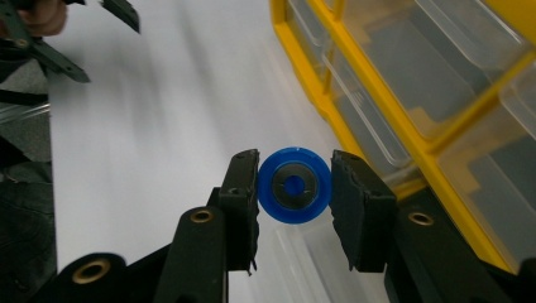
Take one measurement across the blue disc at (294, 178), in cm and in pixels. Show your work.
Real size ~ 2.4 cm
Endpoints: (294, 148), (294, 222)
Size in the image = 222 - 148 = 74 px
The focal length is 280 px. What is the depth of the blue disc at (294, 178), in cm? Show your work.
Distance from the camera = focal length * real size / size in the image = 280 * 2.4 / 74 = 9.1 cm
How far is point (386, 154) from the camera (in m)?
0.193
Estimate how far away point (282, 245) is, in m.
0.263
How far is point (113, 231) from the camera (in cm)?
28.2
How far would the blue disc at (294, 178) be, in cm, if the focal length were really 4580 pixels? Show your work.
Distance from the camera = focal length * real size / size in the image = 4580 * 2.4 / 74 = 148.5 cm
